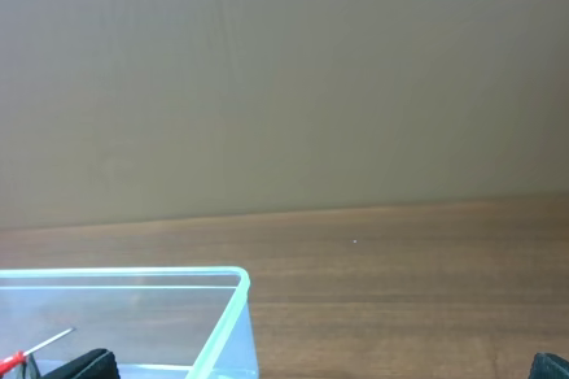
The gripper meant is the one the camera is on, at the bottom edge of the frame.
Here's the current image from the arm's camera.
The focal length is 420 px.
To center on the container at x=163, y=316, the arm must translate left.
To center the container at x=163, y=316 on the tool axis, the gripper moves 13.7 centimeters to the left and 15.0 centimeters down.
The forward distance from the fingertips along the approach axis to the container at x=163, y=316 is 21.4 centimeters.
